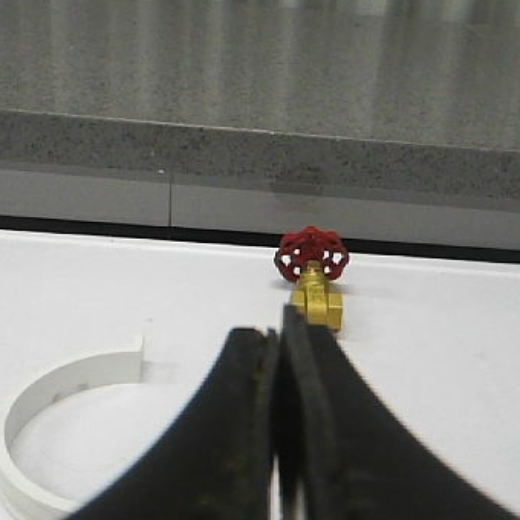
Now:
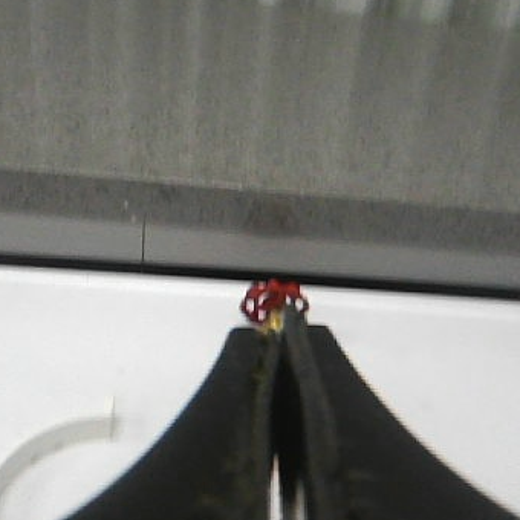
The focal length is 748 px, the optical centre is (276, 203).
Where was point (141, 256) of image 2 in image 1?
[168, 219]
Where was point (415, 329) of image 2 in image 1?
[460, 286]
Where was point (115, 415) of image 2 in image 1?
[144, 360]
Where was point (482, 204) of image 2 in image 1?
out of view
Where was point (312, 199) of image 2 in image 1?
[348, 147]
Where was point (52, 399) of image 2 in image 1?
[76, 343]
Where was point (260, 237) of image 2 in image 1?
[293, 194]
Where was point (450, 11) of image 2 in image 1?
[473, 11]
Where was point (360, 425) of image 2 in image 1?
on the gripper
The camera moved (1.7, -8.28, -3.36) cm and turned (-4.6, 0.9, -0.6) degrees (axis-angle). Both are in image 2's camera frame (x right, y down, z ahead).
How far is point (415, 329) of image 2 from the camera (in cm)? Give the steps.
Same point in image 1: (460, 286)
Lens distortion: small
Without the rotation = (460, 286) rotated by (4.6, -0.9, 0.6) degrees = (446, 227)
Parallax in y = 227 - 329 = -102 px
Pixels from centre = 227 - 203 = 24 px
Depth = (focal length × move down - pixels from centre × move ahead) / parallax = (748 × (-8.28) - 24 × (-3.36)) / (-102) = (-6193.44 - (-80.64)) / (-102) = -6112.8 / (-102) = 59.9 cm
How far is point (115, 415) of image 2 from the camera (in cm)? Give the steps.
Same point in image 1: (144, 360)
Lens distortion: small
Without the rotation = (144, 360) rotated by (4.6, -0.9, 0.6) degrees = (132, 297)
Parallax in y = 297 - 415 = -118 px
Pixels from centre = 297 - 203 = 94 px
Depth = (focal length × move down - pixels from centre × move ahead) / parallax = (748 × (-8.28) - 94 × (-3.36)) / (-118) = (-6193.44 - (-315.84)) / (-118) = -5877.6 / (-118) = 49.8 cm
